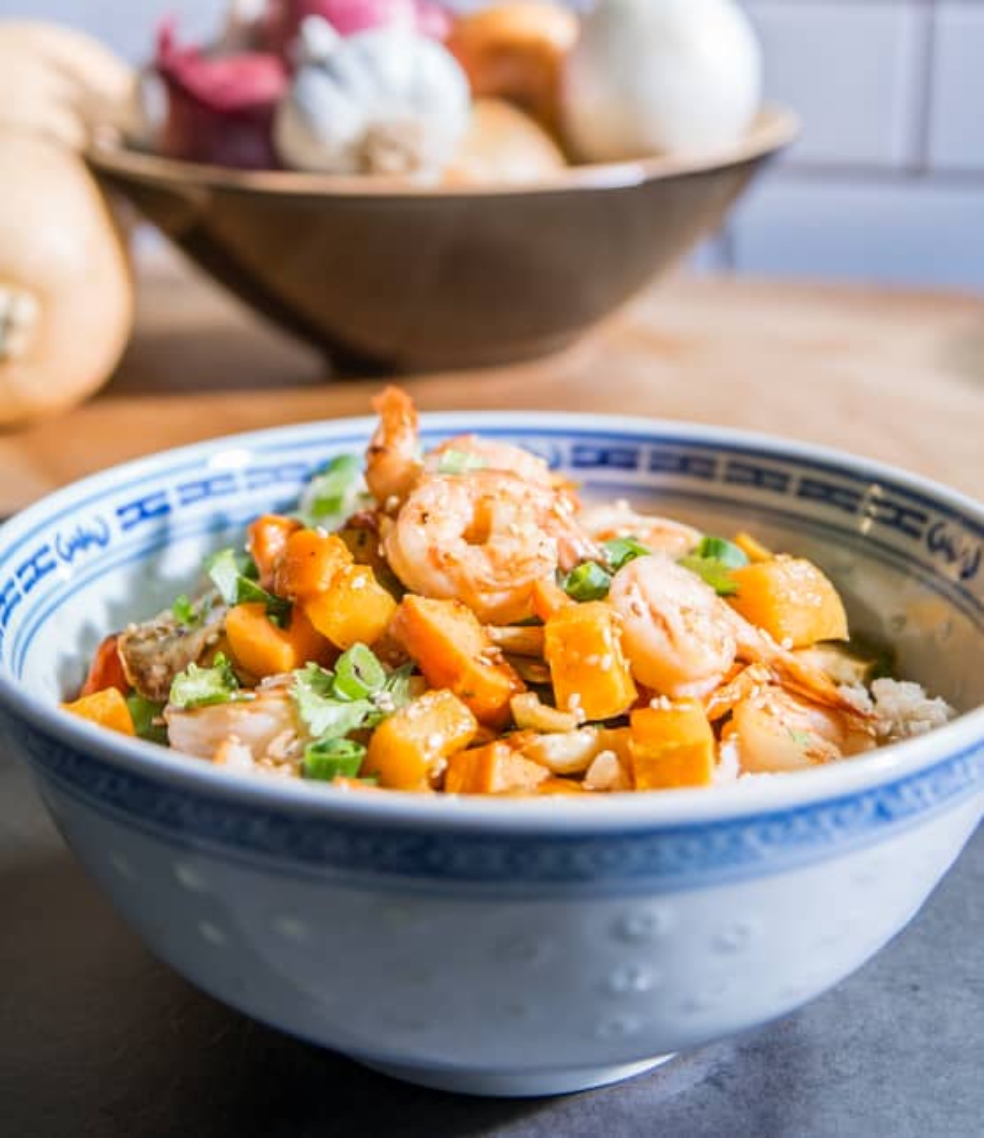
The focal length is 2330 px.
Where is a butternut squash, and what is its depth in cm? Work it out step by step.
Pixel: (457, 655)
Endpoints: (404, 597), (508, 719)
Span in the image = √((508 - 404)² + (719 - 597)²) = 160 px
Physical span ≈ 3.0 cm
Depth = focal length × physical span / span in the image = 2330 × 3.0 / 160 = 43.7 cm
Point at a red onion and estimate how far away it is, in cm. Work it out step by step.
Pixel: (218, 103)
Endpoints: (158, 32), (276, 163)
Span in the image = √((276 - 158)² + (163 - 32)²) = 176 px
Physical span ≈ 5.5 cm
Depth = focal length × physical span / span in the image = 2330 × 5.5 / 176 = 72.8 cm
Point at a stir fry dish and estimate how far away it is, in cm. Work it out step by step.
Pixel: (498, 643)
Endpoints: (108, 636), (951, 714)
Span in the image = √((951 - 108)² + (714 - 636)²) = 847 px
Physical span ≈ 16.1 cm
Depth = focal length × physical span / span in the image = 2330 × 16.1 / 847 = 44.3 cm
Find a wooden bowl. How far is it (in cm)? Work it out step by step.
Pixel: (439, 248)
Endpoints: (105, 184), (715, 227)
Span in the image = √((715 - 105)² + (227 - 184)²) = 612 px
Physical span ≈ 18.7 cm
Depth = focal length × physical span / span in the image = 2330 × 18.7 / 612 = 71.2 cm
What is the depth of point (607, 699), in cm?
41.7
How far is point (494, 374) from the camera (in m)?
0.78
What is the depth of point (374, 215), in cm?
68.0
